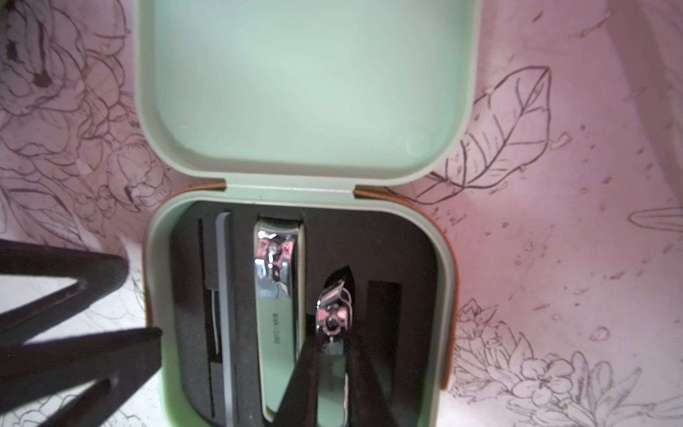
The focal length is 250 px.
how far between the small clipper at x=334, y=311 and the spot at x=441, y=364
4.2 cm

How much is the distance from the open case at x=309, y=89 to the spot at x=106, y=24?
8.7 cm

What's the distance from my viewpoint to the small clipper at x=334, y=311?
8.7 cm

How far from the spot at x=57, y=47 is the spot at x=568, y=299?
22.2 cm

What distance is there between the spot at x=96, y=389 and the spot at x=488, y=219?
13.6 cm

